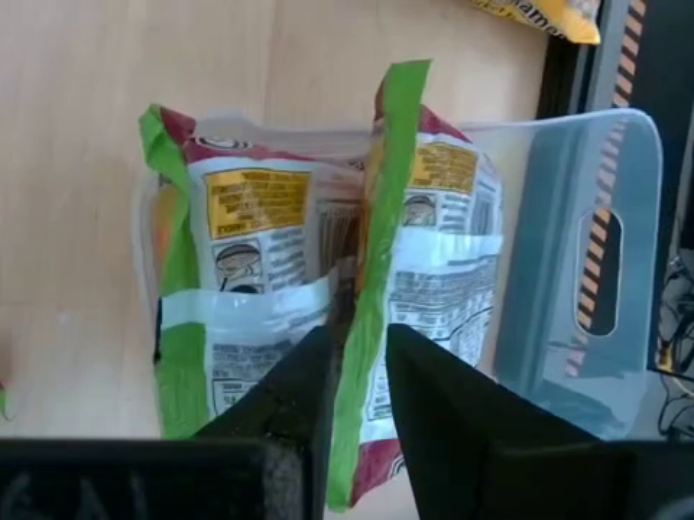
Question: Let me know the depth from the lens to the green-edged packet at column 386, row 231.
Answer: 11.9cm.

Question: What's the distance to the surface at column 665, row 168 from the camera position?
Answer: 186.9cm.

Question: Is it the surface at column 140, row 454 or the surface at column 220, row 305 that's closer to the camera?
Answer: The surface at column 140, row 454.

